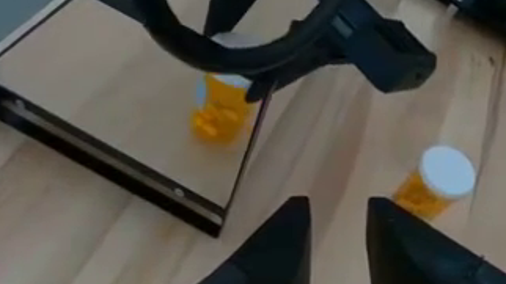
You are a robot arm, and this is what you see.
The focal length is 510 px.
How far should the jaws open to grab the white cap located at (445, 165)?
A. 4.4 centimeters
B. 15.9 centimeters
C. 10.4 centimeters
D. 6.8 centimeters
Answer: A
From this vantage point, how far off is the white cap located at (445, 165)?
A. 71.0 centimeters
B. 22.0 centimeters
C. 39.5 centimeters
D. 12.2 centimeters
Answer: C
